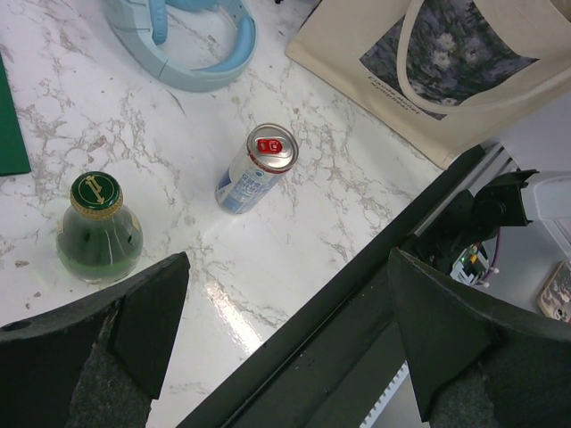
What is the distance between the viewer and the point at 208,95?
0.480 meters

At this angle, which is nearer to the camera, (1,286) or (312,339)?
(1,286)

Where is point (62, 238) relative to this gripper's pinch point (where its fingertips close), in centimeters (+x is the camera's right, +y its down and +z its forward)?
(-17.0, -0.1, 11.1)

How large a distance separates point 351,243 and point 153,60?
35.4cm

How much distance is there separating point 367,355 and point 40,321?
17.19 inches

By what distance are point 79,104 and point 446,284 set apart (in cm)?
44.3

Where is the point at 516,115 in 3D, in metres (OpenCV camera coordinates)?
(0.343, -0.151, 0.525)

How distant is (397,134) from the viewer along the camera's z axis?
24.65 inches

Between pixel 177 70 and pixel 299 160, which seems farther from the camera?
pixel 299 160

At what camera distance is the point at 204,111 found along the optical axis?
46.9 cm

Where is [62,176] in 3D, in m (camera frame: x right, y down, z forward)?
(-0.244, -0.041, 0.369)

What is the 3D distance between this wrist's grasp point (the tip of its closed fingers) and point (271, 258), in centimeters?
29.8

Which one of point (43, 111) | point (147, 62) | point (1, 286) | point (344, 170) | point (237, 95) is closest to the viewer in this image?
point (1, 286)

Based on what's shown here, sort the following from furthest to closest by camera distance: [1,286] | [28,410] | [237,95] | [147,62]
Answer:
[237,95]
[147,62]
[1,286]
[28,410]

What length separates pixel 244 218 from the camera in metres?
0.446

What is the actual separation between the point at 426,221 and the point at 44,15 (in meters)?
0.606

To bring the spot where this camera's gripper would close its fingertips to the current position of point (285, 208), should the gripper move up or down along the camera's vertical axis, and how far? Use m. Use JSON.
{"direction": "up", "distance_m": 0.028}

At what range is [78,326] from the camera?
76 mm

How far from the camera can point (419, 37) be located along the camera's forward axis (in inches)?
17.76

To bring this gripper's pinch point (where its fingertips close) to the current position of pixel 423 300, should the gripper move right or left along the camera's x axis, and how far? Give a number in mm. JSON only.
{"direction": "right", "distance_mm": 42}

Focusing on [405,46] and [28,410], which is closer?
[28,410]

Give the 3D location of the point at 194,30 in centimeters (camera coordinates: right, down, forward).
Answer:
(-14.1, -26.9, 50.5)

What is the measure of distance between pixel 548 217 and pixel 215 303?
43.3 cm

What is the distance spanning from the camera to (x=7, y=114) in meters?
0.359

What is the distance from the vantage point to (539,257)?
68.5 centimetres

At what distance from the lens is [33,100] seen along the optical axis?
1.249 feet

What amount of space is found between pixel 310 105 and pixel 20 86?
37.6 cm
